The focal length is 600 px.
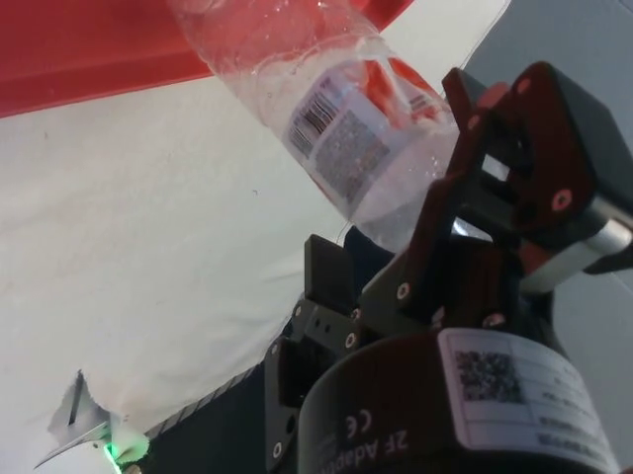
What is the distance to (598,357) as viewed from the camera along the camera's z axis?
4.317 feet

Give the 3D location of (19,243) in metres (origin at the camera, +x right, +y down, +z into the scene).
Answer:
(-0.193, -0.003, 0.391)

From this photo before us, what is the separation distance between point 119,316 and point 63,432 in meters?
0.24

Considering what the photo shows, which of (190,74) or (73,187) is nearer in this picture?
(190,74)

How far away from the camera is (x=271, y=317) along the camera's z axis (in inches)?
38.34

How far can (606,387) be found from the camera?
1.33 metres

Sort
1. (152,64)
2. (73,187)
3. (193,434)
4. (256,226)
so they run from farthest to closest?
(193,434) → (256,226) → (73,187) → (152,64)

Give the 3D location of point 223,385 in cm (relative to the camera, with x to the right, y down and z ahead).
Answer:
(-18.0, 26.0, 114.0)

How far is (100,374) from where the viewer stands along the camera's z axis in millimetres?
666

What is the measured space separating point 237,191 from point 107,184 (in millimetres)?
155

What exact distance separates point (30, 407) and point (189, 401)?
438mm

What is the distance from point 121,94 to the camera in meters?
0.32

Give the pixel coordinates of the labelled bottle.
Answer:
[341, 118]

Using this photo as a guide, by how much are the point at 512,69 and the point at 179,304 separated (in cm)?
88.0

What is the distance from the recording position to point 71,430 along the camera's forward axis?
2.417 feet

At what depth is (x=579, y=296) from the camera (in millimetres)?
1298

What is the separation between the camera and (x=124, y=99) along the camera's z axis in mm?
354

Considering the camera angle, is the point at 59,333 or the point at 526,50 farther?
the point at 526,50
